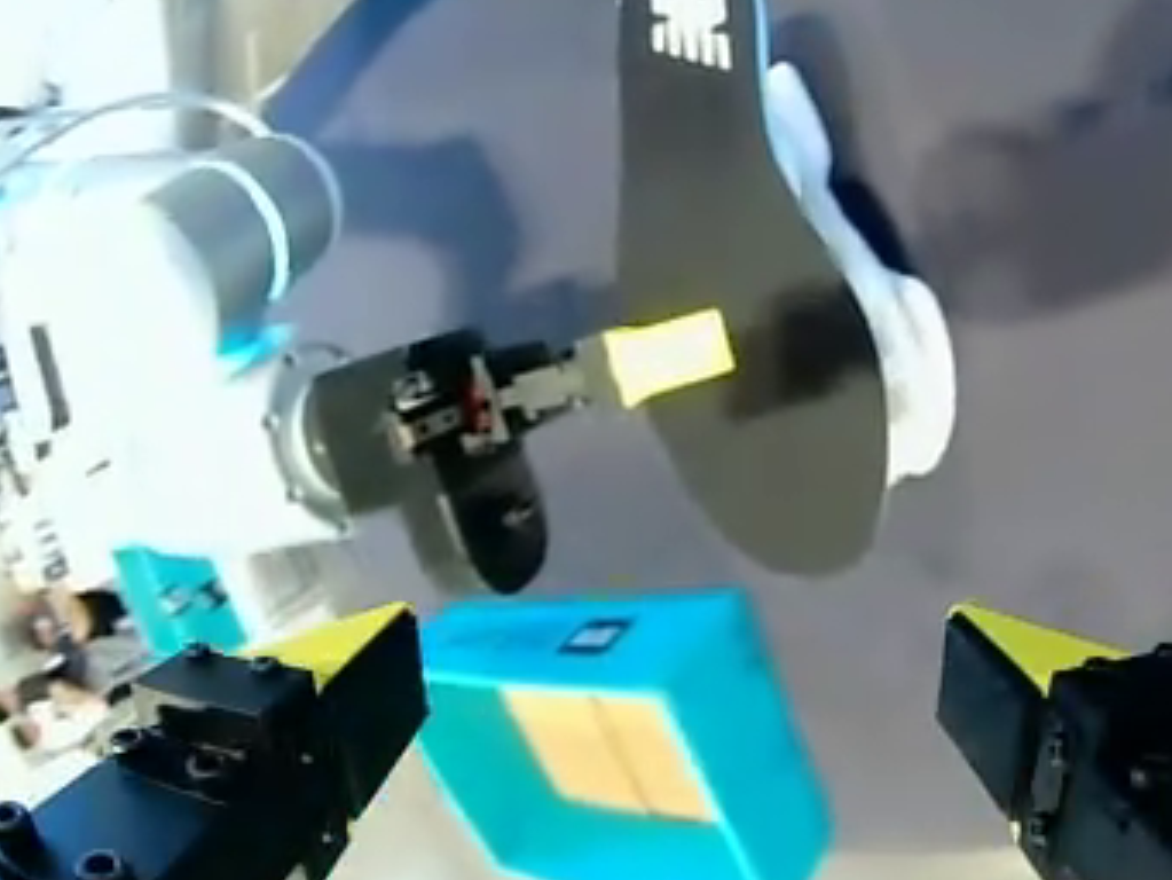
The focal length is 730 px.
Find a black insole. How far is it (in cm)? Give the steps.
Location: (778, 445)
Endpoints: (618, 295), (812, 234)
Size in pixels = √((812 - 618)² + (295 - 234)²) = 203 px
Real size ≈ 7.6 cm
Distance from the camera = focal length · real size / size in pixels = 730 · 7.6 / 203 = 27.3 cm
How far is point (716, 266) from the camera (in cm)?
25.5
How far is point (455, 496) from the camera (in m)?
0.27
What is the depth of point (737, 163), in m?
0.25
